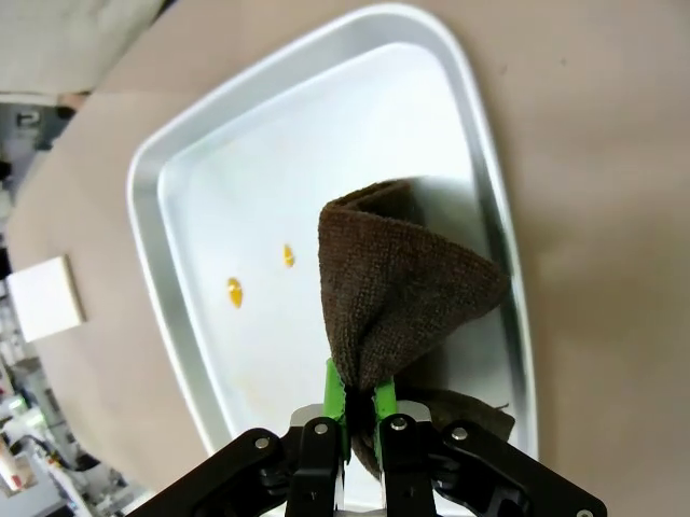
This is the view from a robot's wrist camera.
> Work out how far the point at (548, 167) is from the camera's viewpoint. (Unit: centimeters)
About 17.7 cm
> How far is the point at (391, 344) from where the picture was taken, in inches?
About 5.0 in
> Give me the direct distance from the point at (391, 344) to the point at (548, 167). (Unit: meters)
About 0.126 m
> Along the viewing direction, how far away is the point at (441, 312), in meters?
About 0.125 m
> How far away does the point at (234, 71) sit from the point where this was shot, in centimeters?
About 26.2 cm
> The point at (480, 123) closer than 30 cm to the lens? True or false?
True
